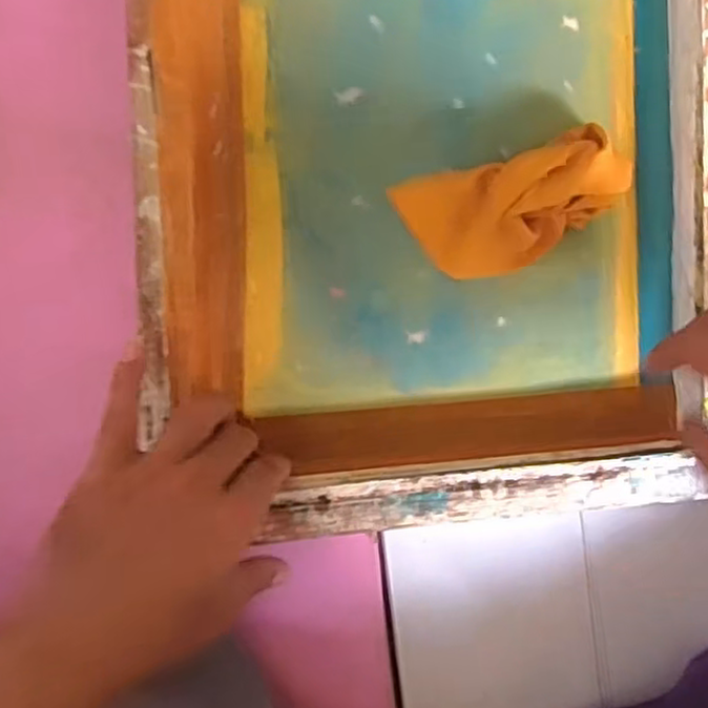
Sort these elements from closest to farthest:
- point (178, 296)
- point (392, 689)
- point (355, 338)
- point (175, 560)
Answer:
point (175, 560), point (178, 296), point (355, 338), point (392, 689)

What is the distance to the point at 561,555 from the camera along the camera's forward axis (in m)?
0.497

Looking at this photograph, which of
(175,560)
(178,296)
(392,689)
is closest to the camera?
(175,560)

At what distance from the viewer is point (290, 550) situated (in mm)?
515

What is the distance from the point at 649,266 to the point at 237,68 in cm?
29.3

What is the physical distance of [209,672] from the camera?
0.473m

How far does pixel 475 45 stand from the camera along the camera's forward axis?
0.436 m

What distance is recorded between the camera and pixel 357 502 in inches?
17.63

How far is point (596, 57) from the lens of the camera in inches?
17.46

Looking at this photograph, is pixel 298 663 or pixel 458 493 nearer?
pixel 458 493

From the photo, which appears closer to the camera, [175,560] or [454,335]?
[175,560]

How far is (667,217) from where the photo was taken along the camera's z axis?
462 mm

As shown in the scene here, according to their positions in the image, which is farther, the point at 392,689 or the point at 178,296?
the point at 392,689

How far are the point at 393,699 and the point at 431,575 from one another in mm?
87

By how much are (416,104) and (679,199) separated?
0.598 ft

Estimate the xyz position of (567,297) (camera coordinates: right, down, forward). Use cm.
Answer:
(14.2, -3.8, 46.9)

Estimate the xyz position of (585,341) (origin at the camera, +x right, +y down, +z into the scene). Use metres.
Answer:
(0.155, -0.010, 0.475)

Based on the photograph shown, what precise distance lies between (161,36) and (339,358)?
21.3 centimetres

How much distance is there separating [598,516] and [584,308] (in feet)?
0.459

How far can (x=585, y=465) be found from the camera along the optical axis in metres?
0.447

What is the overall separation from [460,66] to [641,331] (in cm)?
21.1

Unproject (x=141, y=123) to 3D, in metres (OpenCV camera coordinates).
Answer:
(-0.114, -0.128, 0.401)

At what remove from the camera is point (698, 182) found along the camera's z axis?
423 mm
